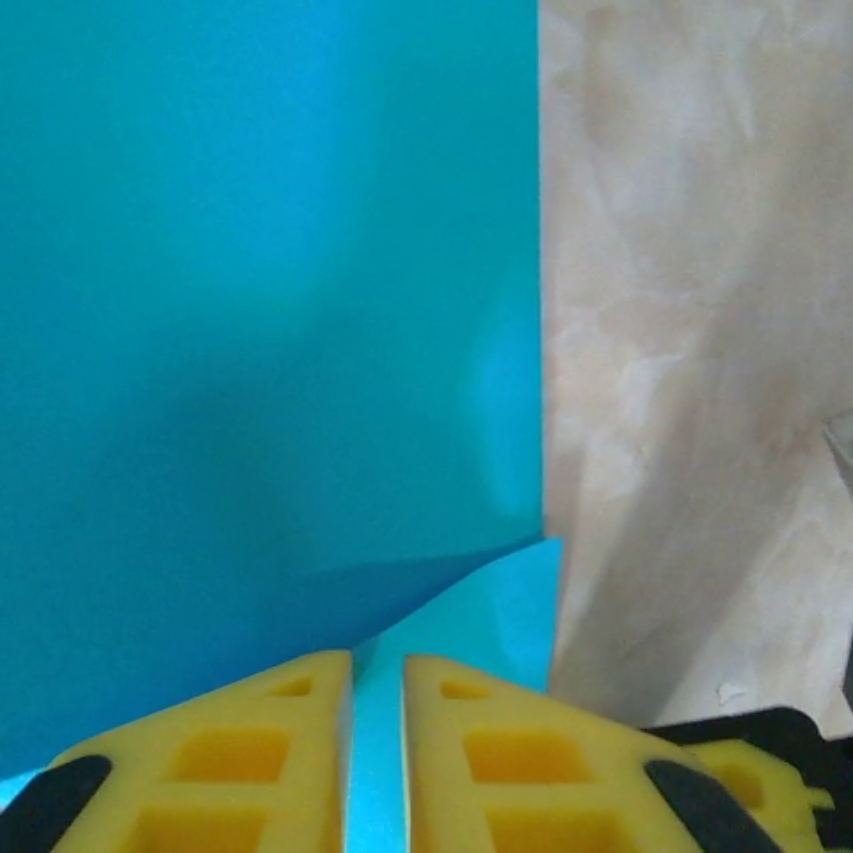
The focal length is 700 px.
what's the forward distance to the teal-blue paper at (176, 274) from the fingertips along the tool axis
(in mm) 15 millimeters
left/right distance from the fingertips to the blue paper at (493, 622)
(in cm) right: 2.1 centimeters
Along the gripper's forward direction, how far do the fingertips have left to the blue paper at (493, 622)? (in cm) 3.1 centimeters
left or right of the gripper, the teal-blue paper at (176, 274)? left
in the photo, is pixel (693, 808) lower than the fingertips yes
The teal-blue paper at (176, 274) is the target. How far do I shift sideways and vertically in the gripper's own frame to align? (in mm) left: 25 millimeters / up: 52 millimeters
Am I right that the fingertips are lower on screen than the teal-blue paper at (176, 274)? yes
